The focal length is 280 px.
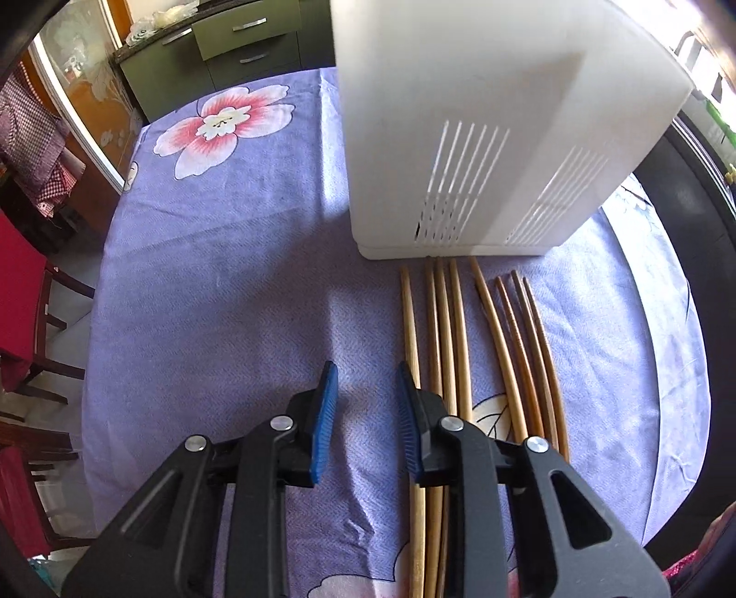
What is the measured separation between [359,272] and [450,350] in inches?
2.58

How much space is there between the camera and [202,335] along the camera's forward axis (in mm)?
145

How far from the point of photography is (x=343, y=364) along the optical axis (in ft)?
0.46

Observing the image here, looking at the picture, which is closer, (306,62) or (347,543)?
(347,543)

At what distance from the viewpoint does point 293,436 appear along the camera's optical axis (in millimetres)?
76

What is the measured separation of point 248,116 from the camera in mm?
224

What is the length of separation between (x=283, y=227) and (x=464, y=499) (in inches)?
6.67

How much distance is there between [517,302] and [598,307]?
75 mm

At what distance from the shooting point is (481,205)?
0.367 feet

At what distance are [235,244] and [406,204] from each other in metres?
0.11

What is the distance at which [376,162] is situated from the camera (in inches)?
3.50

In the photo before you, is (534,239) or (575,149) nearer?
(575,149)

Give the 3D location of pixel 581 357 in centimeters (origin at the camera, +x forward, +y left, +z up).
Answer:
(14.0, -13.8, -3.6)

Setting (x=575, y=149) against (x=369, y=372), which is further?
(x=369, y=372)

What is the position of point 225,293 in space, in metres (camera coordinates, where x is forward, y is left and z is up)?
(0.154, 0.083, 0.005)

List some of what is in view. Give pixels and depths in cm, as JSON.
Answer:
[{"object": "chopsticks", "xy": [442, 331], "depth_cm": 14.4}, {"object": "white holder", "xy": [483, 138], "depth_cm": 7.6}]

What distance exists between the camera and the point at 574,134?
66 millimetres

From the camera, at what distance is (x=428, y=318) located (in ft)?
0.48
